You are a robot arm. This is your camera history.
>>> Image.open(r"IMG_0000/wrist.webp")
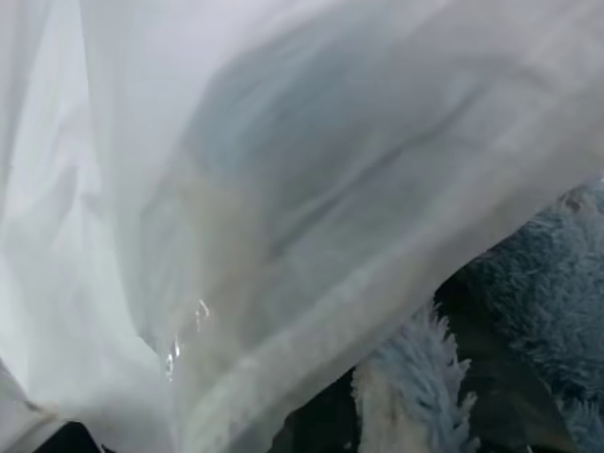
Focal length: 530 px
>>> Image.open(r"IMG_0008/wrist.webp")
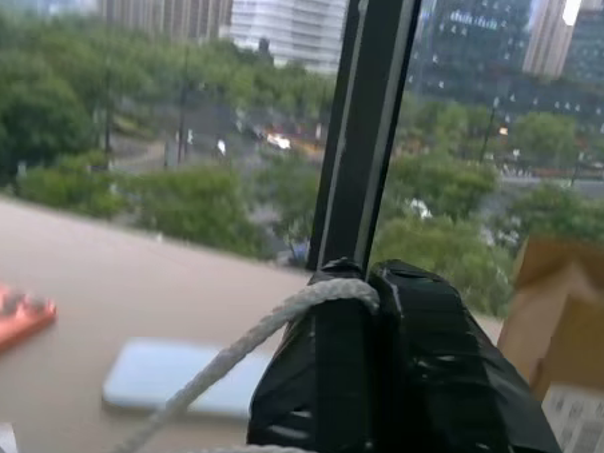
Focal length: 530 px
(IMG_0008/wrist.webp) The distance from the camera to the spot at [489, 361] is six centimetres.
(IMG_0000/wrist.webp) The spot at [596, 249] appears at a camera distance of eight centimetres.
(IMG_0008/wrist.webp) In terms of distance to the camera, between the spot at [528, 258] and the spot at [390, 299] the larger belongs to the spot at [528, 258].
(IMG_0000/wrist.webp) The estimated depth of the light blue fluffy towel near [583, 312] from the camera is seven centimetres.
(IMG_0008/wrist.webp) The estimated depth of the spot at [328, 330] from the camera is seven centimetres.
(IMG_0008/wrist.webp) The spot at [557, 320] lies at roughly twenty-three centimetres from the camera.
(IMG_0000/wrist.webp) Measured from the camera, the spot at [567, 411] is seven centimetres away.
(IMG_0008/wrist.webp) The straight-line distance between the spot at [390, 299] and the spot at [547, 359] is twenty centimetres.
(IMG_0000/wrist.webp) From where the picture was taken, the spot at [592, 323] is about seven centimetres away.
